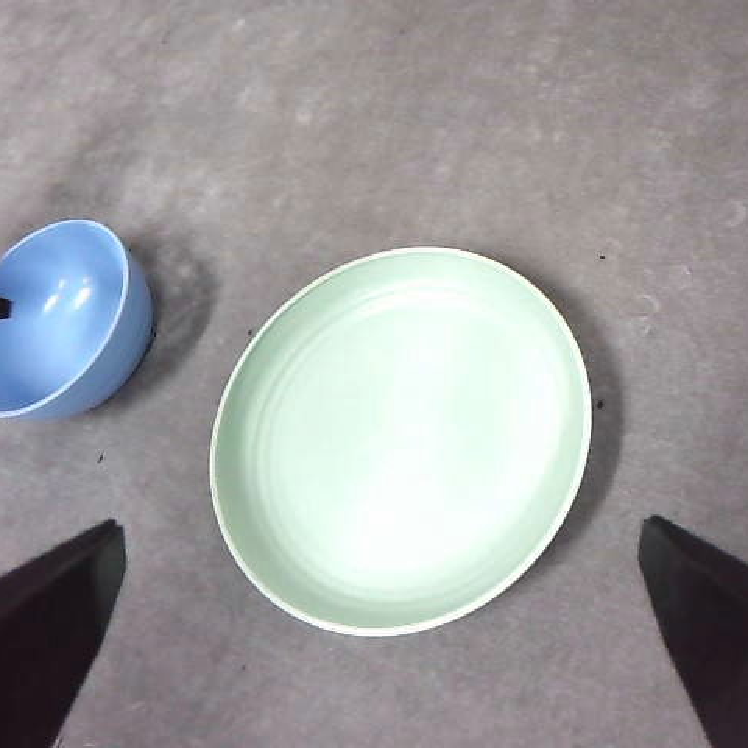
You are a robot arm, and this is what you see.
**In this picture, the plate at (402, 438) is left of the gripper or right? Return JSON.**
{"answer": "right"}

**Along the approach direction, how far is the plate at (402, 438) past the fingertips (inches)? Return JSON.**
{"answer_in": 8.7}

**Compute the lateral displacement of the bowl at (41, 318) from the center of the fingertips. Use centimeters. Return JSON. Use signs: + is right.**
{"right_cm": -23.4}

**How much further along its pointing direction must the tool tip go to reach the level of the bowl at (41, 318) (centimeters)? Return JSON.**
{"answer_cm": 36.3}

